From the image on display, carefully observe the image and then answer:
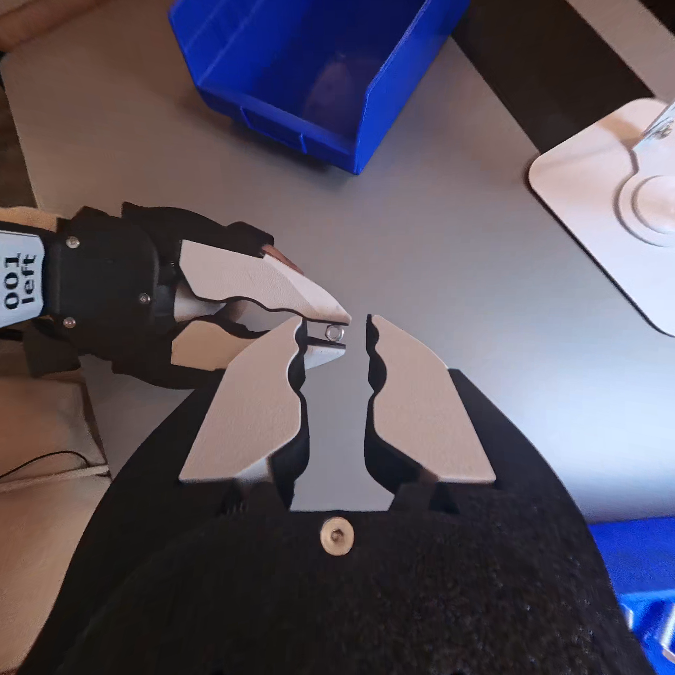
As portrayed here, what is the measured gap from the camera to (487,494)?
0.196 ft

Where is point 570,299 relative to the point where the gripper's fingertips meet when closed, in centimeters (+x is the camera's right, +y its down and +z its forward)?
(22.8, -2.9, 13.3)

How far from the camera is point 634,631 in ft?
0.735

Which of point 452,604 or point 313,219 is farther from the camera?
point 313,219

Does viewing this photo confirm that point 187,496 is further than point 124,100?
No

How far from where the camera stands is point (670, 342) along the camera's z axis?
261mm

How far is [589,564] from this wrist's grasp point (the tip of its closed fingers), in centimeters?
11.5

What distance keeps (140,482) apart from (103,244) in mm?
130

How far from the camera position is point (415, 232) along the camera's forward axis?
1.004 ft

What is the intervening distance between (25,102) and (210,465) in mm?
637

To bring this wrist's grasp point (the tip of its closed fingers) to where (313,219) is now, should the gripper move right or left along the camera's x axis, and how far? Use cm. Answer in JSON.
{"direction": "left", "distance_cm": 2.7}

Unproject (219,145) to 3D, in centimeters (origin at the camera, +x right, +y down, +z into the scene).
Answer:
(-14.7, -23.8, 35.2)

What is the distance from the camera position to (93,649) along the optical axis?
0.038 meters

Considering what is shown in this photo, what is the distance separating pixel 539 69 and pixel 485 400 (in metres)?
0.451

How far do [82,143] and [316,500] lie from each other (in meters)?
0.528

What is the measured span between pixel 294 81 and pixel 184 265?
35.7 cm

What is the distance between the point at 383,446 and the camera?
0.070 meters

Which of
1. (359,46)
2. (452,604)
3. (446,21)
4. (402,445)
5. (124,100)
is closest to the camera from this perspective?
(452,604)

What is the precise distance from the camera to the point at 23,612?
20.0cm

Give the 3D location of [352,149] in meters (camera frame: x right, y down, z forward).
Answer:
(0.015, -0.181, 0.273)

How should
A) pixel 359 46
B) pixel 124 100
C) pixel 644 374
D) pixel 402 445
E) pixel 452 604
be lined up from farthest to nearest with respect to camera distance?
1. pixel 124 100
2. pixel 359 46
3. pixel 644 374
4. pixel 402 445
5. pixel 452 604

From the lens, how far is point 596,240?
11.05 inches

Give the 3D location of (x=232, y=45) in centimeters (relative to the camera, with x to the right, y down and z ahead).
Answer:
(-11.7, -32.6, 31.6)

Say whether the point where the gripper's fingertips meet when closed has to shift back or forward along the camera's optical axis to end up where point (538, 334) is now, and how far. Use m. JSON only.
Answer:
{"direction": "forward", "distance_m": 0.130}

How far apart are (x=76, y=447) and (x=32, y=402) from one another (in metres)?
0.056

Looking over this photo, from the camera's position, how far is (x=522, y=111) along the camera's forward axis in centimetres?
31.9

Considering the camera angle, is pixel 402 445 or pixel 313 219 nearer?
pixel 402 445
